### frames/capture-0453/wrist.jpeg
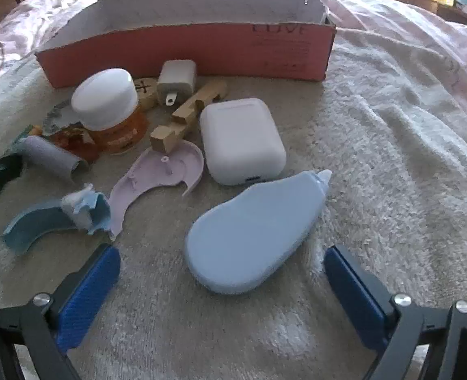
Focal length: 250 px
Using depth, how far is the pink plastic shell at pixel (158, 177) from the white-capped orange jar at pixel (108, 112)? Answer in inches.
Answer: 2 inches
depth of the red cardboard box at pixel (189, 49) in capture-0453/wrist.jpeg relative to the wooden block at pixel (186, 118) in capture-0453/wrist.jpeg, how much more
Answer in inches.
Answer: 1 inch
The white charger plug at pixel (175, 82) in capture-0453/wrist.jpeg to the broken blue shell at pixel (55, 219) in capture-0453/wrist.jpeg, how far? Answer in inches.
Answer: 5 inches
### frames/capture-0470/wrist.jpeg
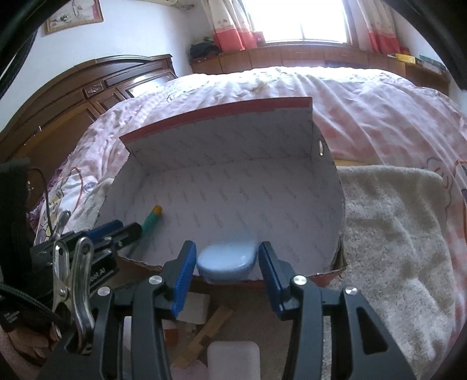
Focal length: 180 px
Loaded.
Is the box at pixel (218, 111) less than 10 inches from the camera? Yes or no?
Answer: yes
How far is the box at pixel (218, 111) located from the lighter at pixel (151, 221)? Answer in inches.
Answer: 6 inches
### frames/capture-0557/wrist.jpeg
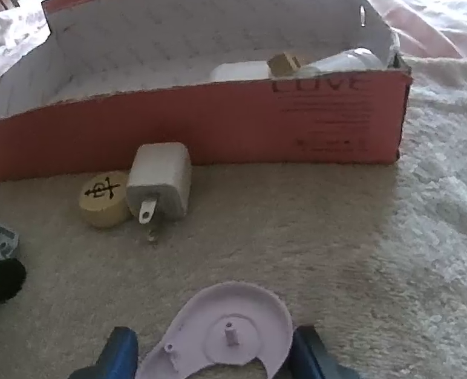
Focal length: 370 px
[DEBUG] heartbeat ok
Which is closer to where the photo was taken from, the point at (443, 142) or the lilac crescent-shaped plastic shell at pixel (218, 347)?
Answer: the lilac crescent-shaped plastic shell at pixel (218, 347)
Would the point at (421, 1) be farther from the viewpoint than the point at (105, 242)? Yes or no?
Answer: yes
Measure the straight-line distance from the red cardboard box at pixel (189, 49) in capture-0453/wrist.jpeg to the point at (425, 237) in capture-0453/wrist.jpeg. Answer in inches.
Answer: 8 inches
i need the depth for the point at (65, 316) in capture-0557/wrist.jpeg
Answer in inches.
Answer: 5 inches
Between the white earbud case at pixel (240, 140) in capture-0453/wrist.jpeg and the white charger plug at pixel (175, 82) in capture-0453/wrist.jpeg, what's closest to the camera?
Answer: the white earbud case
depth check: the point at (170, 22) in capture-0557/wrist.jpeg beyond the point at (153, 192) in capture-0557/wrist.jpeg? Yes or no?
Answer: yes
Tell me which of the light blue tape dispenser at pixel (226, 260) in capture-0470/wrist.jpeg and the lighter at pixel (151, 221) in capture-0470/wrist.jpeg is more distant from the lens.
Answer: the lighter
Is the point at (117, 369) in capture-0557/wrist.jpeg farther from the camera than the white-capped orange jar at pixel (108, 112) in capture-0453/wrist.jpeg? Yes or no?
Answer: no
